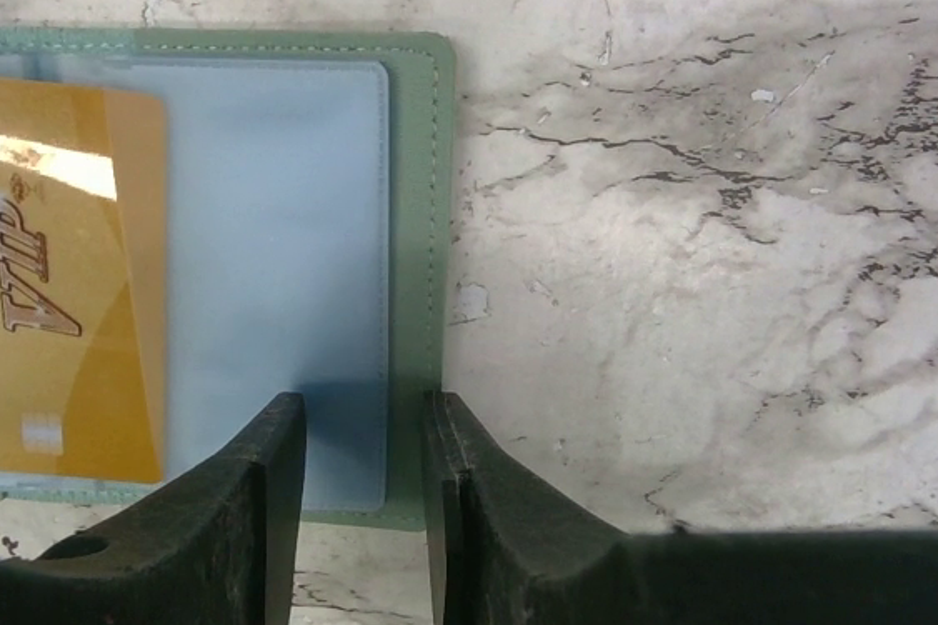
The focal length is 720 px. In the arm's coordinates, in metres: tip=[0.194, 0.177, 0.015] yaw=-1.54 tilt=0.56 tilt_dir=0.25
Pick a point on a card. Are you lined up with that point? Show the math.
Card: pixel (12, 167)
Spot straight below the gripper: (367, 401)
Error right in the image ≈ -0.066 m
Error up in the image ≈ 0.049 m
Image right, in the arm's axes = (cos(yaw), sin(yaw)) = (cos(-1.54), sin(-1.54)) = (0.031, -1.000)
Image up, in the arm's axes = (-sin(yaw), cos(yaw)) = (1.000, 0.031)
Move = error right · image right + error up · image up = -0.066 · (0.031, -1.000) + 0.049 · (1.000, 0.031) = (0.047, 0.068) m
Target = tip + move = (0.194, 0.177) + (0.047, 0.068) = (0.241, 0.245) m
Length of the move = √(0.047² + 0.068²) = 0.083 m
Lined up (within 0.02 m)? 0.083 ≥ 0.02, so no
